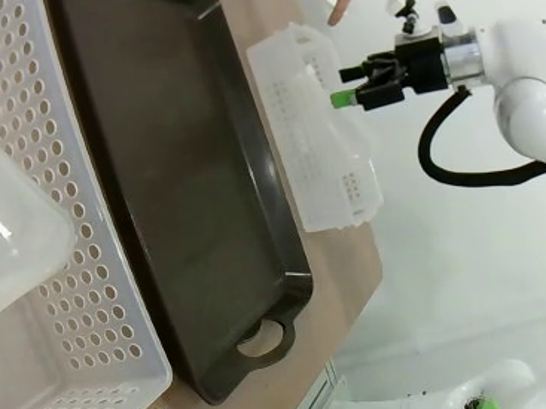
The offset in depth of the spot at column 423, row 311 relative to the spot at column 64, row 362 is 157 centimeters.
The offset in depth of the spot at column 511, row 237 relative to the spot at column 274, row 205 is 107 centimeters.
The offset in depth of the spot at column 502, row 293 relative to the spot at column 238, row 354 is 129 centimeters.
The spot at column 423, row 311 lies at a distance from the spot at column 539, row 213 of about 55 centimeters.
From where the picture was taken, the spot at column 539, row 213 is about 165 centimeters away.
The estimated distance from the spot at column 511, row 237 to the spot at column 502, row 293 is 22 centimeters.
